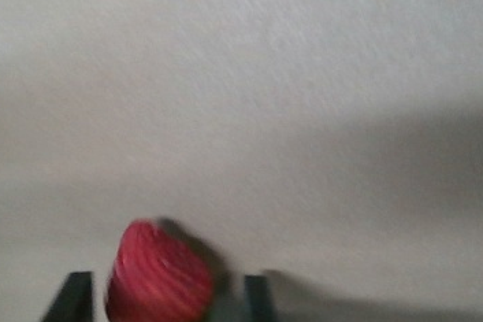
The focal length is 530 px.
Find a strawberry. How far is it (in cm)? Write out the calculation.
Pixel: (160, 292)
Opposite edges: (112, 270), (205, 316)
Span in the image = √((205 − 112)² + (316 − 270)²) = 104 px
True span ≈ 3.0 cm
Depth = focal length × true span ÷ span in the image = 530 × 3.0 ÷ 104 = 15.3 cm
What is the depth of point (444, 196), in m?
0.139
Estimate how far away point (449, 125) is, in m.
0.137
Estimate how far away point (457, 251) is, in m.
0.139
